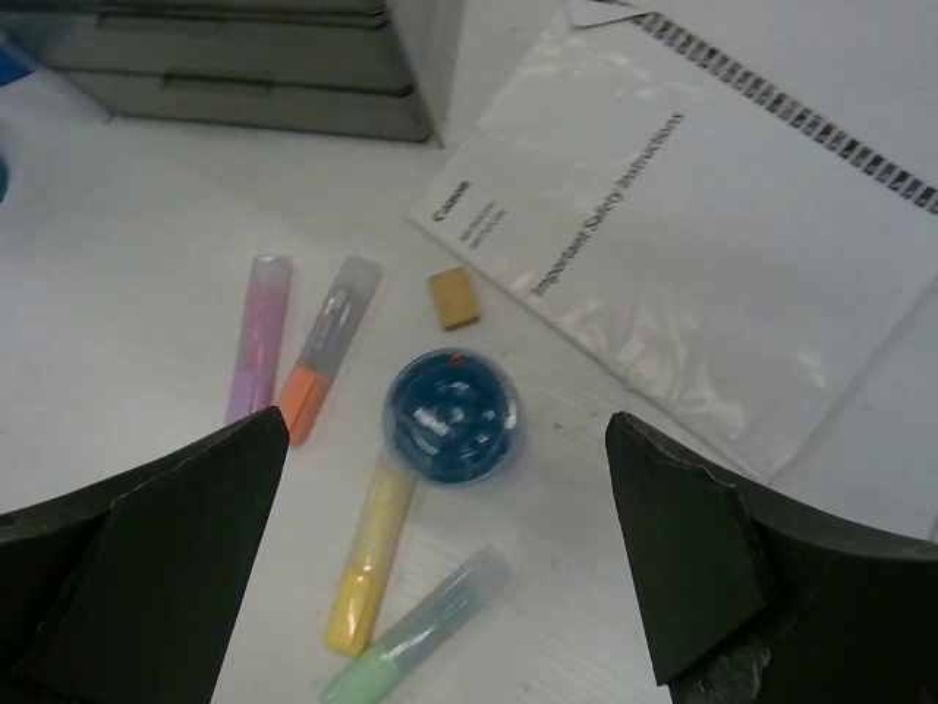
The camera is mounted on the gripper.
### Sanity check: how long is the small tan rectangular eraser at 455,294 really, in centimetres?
Estimated 3 centimetres.

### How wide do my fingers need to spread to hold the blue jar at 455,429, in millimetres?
That'd be about 64 millimetres.

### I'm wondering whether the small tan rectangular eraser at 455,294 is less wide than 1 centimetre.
No.

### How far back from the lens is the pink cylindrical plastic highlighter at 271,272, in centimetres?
Approximately 36 centimetres.

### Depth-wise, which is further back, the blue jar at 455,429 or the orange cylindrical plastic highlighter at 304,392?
Probably the orange cylindrical plastic highlighter.

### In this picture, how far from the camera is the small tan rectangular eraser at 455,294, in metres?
It's roughly 0.34 metres from the lens.

